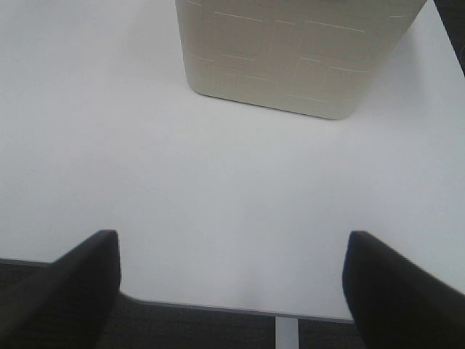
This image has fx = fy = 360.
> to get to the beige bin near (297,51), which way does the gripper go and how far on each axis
Right by 5.9cm, then up by 5.0cm, then forward by 21.7cm
